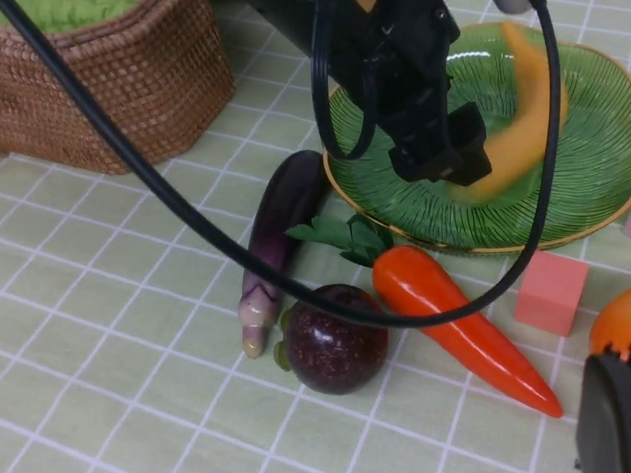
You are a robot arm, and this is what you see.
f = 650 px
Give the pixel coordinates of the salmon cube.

(552,292)

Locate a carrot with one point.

(488,350)

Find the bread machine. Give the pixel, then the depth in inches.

bread machine not found

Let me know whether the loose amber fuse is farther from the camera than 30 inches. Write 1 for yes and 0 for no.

not in the image

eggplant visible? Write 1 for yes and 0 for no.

1

